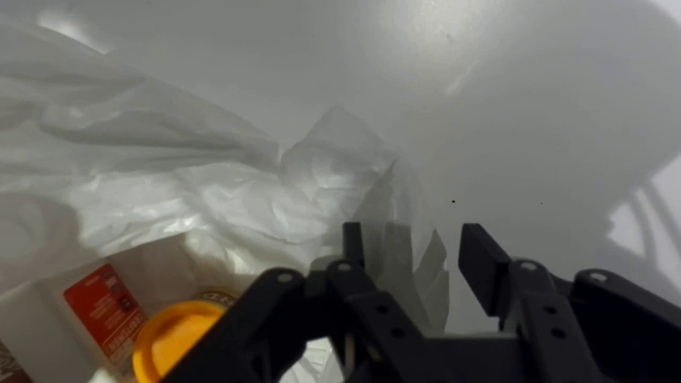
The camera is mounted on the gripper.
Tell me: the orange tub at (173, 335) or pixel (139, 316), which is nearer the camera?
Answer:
the orange tub at (173, 335)
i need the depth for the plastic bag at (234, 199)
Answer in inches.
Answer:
approx. 8.1 in
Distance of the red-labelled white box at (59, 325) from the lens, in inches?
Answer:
approx. 7.4 in
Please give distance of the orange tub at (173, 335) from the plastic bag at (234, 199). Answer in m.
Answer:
approx. 0.073 m
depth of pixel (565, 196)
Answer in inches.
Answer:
approx. 9.9 in
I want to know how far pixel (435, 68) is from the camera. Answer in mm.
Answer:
approx. 230 mm
